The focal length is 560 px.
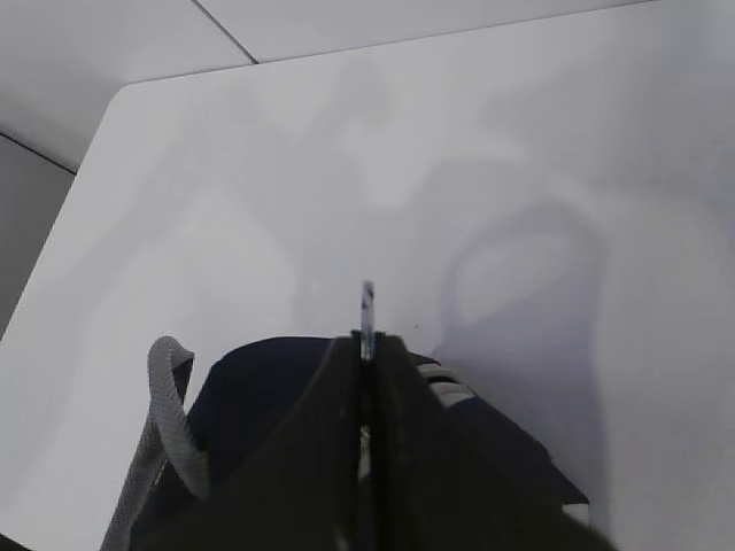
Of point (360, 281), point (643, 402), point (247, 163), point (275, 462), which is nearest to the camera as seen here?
point (275, 462)

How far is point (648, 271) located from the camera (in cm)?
32.9

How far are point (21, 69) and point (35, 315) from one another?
15.98 inches

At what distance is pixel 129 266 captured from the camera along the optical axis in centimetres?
58.5

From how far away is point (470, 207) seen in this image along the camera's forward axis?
408 millimetres

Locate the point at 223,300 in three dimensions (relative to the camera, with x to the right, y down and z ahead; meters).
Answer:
(-0.129, 0.040, 0.497)

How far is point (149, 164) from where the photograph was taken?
2.122 feet

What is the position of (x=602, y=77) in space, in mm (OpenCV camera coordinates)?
(162, -123, 395)

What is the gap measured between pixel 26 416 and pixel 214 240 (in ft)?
0.860

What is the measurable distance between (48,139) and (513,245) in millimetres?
1014

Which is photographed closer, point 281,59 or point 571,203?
point 571,203

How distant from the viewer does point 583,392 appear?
1.055 feet

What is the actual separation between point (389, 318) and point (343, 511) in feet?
1.131

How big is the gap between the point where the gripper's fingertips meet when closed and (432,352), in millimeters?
265

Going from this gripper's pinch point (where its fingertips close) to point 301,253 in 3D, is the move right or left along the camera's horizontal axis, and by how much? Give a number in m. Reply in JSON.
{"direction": "left", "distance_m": 0.057}

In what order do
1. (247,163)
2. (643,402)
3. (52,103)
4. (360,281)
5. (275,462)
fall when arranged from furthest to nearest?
1. (52,103)
2. (247,163)
3. (360,281)
4. (643,402)
5. (275,462)

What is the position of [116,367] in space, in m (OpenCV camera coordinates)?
(-0.235, 0.105, 0.526)

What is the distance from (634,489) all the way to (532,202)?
0.600 ft

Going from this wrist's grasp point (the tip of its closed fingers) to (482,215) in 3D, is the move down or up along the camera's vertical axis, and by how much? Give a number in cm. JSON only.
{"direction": "up", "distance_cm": 5.3}

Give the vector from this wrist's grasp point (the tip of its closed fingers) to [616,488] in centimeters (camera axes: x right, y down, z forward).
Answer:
(13.0, 9.7, 17.6)

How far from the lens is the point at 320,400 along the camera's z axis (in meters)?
0.090

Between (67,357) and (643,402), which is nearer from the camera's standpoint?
(643,402)

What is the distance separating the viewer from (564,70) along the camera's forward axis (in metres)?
0.415

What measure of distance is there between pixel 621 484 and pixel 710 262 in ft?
0.429

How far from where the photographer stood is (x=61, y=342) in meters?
0.586

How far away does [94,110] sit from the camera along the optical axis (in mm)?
891

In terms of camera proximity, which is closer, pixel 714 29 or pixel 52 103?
pixel 714 29
